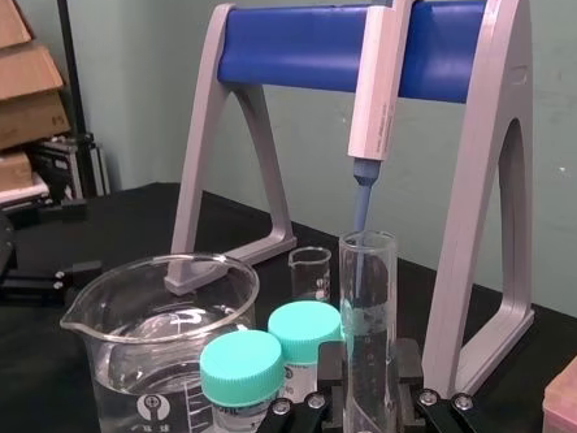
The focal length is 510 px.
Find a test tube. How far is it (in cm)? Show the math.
Location: (365, 251)
Edge pixels: (345, 346), (393, 346)
Size in the image = 393 − 345 = 48 px
Actual size ≈ 1.4 cm
Distance from the camera = focal length × actual size / size in the image = 510 × 1.4 / 48 = 14.9 cm
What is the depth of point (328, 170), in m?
1.020
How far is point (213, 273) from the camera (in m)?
0.312
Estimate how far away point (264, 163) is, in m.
0.566
